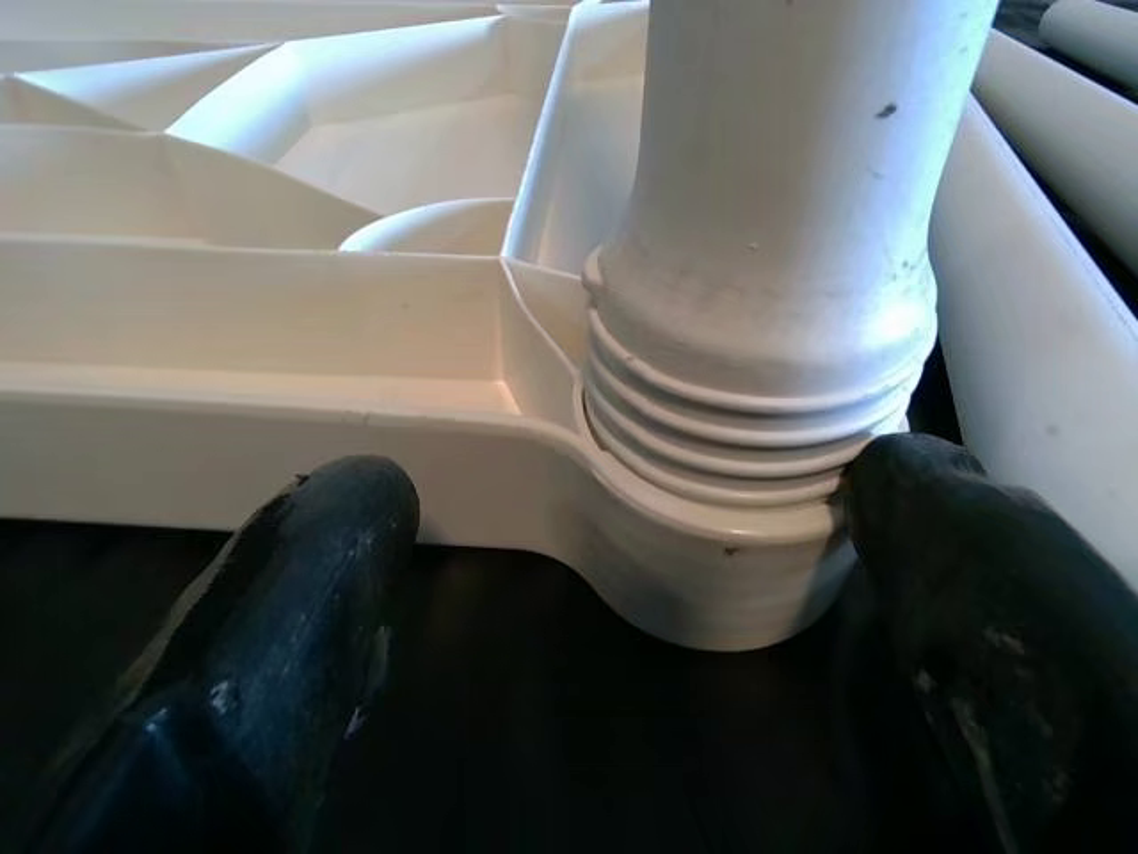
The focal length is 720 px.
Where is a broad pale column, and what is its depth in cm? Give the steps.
Position in the image: (765, 310)
Opposite edges: (629, 212), (928, 266)
Apparent span = √((928 - 629)² + (266 - 212)²) = 304 px
True span ≈ 3.6 cm
Distance from the camera = focal length · true span / apparent span = 720 · 3.6 / 304 = 8.5 cm
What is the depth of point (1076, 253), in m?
0.134
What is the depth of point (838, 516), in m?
0.096
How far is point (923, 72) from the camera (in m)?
0.066
